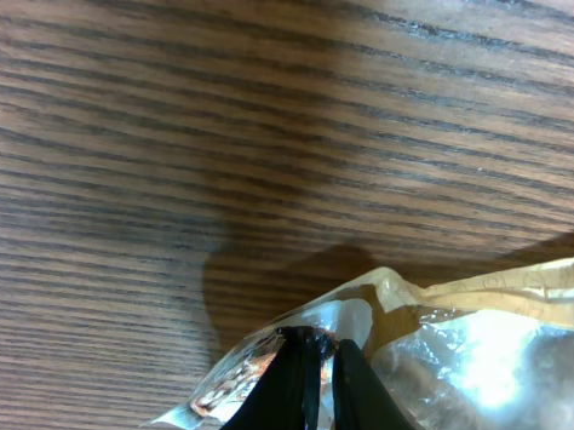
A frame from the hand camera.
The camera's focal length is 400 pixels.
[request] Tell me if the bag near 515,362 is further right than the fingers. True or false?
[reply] True
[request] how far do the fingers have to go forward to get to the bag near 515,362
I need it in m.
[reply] 0.007
